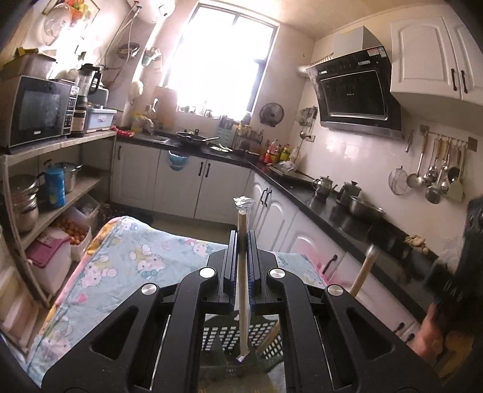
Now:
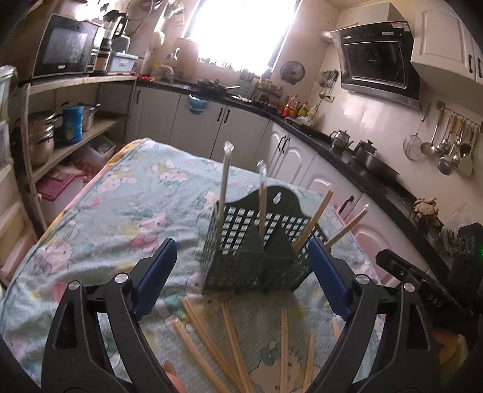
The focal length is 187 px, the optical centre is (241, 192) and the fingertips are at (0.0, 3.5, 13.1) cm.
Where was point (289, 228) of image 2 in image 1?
[254, 334]
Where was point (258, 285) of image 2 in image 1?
[231, 374]
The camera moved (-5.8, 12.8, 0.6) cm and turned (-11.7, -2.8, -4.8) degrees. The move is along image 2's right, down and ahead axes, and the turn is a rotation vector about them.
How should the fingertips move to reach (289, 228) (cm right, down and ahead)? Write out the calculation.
In image 1: (254, 334)
Lens distortion: too large to triangulate
Depth ≈ 30.4 cm
Right of the camera ≈ 8.2 cm
Down from the camera ≈ 6.0 cm
From the fingertips = (right, down, depth) − fingertips = (8.2, 6.0, 30.4) − (0.0, 3.5, 13.1) = (8.2, 2.5, 17.3) cm
Would closing now pinch that exact spot? no
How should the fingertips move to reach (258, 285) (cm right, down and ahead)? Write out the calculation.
In image 1: (231, 374)
Lens distortion: too large to triangulate
Depth ≈ 27.1 cm
Right of the camera ≈ 2.8 cm
Down from the camera ≈ 14.7 cm
From the fingertips = (right, down, depth) − fingertips = (2.8, 14.7, 27.1) − (0.0, 3.5, 13.1) = (2.8, 11.2, 14.0) cm
Would closing now pinch that exact spot? no
